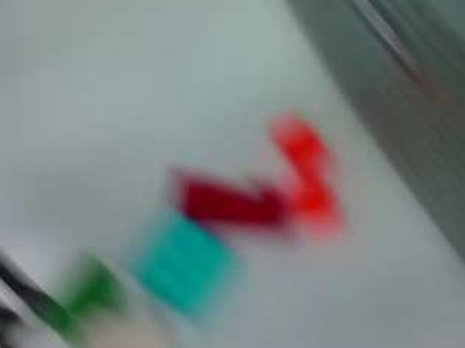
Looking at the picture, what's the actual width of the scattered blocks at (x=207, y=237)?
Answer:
Looks like 4.2 cm.
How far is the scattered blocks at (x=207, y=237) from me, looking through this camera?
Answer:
Estimated at 39.2 cm.
